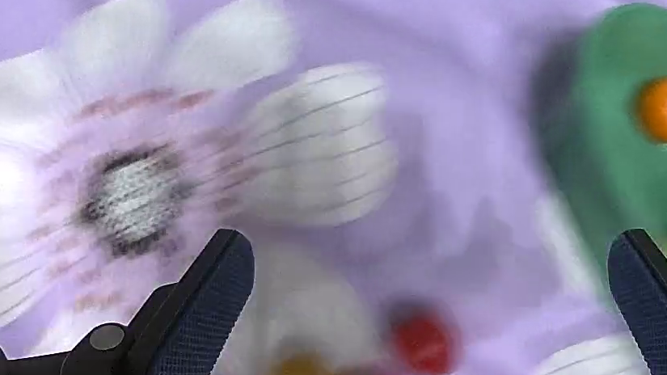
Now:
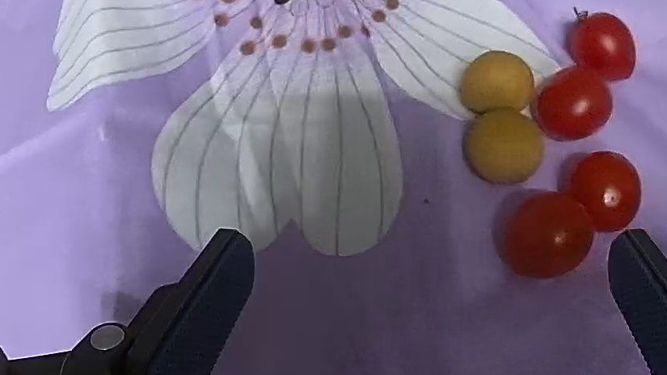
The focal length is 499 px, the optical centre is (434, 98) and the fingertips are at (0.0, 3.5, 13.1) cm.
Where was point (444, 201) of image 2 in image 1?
out of view
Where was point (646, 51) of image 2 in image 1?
[476, 340]
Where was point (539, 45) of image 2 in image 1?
[362, 330]
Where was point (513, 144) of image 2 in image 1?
out of view
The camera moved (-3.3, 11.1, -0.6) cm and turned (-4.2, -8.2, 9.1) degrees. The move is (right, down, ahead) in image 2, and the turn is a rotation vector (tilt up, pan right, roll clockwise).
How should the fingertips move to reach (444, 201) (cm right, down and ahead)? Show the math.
Same point in image 1: out of view, so can't triangulate
Estimated depth ≈ 17.2 cm
Right of the camera = (x - centre x) * depth / focal length = (444 - 434) * 17.2 / 499 = 0.3 cm
Down from the camera = (y - centre y) * depth / focal length = (201 - 98) * 17.2 / 499 = 3.6 cm
Offset = (right, down, depth) - fingertips = (0.3, 3.6, 17.2) - (0.0, 3.5, 13.1) = (0.3, 0.1, 4.1) cm
Between the fingers? no
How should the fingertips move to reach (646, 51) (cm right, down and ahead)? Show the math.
Same point in image 1: (476, 340)
Lens distortion: too large to triangulate
Estimated depth ≈ 21.7 cm
Right of the camera ≈ 9.8 cm
Down from the camera ≈ -2.2 cm
Offset = (right, down, depth) - fingertips = (9.8, -2.2, 21.7) - (0.0, 3.5, 13.1) = (9.8, -5.7, 8.6) cm
Between the fingers? no
